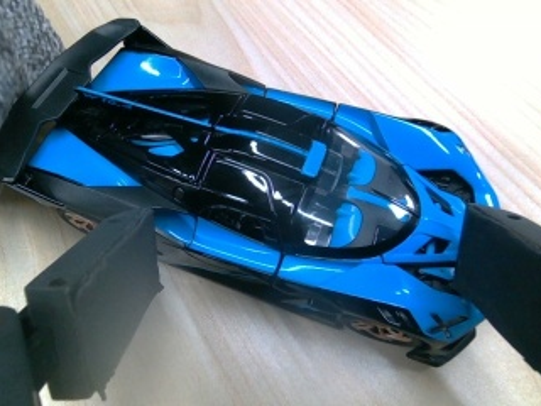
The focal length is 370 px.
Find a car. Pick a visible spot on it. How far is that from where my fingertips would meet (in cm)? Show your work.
Where the fingertips would meet: at (302, 231), depth ~ 11.2 cm
Car: at (306, 192), depth ~ 9.7 cm
Ahead = object depth - fingertip depth = 9.7 - 11.2 = -1.5 cm
Right of the fingertips ~ 0.0 cm
Down from the fingertips ~ -1.1 cm
Total distance = sqrt(ahead**2 + right**2 + down**2) = sqrt((-1.5)**2 + 0.0**2 + (-1.1)**2) = 1.9 cm
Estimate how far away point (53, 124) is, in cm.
10.7
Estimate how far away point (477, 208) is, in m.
0.08
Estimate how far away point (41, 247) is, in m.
0.12
